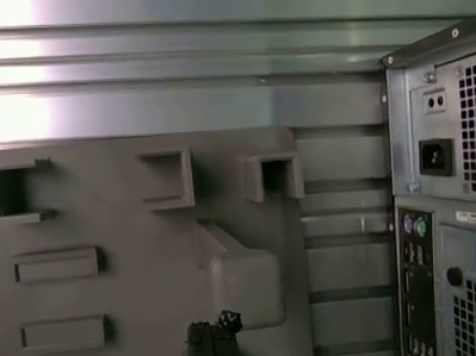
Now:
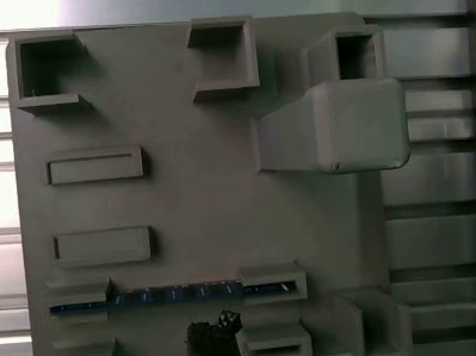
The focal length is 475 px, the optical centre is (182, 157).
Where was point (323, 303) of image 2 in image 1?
out of view
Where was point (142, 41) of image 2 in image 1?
[98, 154]
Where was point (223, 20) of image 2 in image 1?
[164, 149]
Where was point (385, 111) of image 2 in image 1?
[266, 285]
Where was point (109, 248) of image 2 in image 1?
[69, 336]
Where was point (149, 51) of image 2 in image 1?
[105, 163]
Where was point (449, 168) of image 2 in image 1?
[366, 257]
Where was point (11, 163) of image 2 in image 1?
out of view
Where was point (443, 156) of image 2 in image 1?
[361, 246]
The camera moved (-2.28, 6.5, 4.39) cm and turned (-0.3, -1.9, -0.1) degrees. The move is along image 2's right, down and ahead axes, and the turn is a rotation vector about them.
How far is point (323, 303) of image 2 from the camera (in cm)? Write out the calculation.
Same point in image 1: out of view, so can't triangulate
Depth by eye ~ 28.5 cm
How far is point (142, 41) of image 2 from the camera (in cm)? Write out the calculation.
Same point in image 1: (98, 154)
Lens distortion: small
Without the rotation = (98, 154) rotated by (0.3, 1.9, 0.1) degrees = (114, 151)
Shift in y = 151 - 41 = 110 px
Pixels from centre = 151 - 157 = -6 px
Depth = (focal length * move down - pixels from centre * move ahead) / shift = (475 * 6.5 - (-6) * 4.39) / 110 = (3087.5 - (-26.34)) / 110 = 3113.84 / 110 = 28.3 cm
